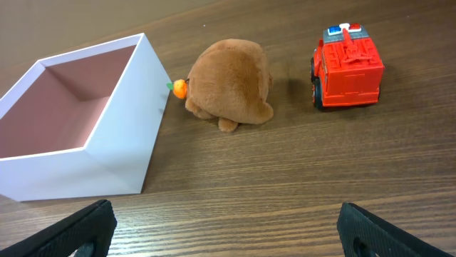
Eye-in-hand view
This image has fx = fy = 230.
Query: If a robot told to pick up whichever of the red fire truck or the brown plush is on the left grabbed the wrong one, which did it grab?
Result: the red fire truck
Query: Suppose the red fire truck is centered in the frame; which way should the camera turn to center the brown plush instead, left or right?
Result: left
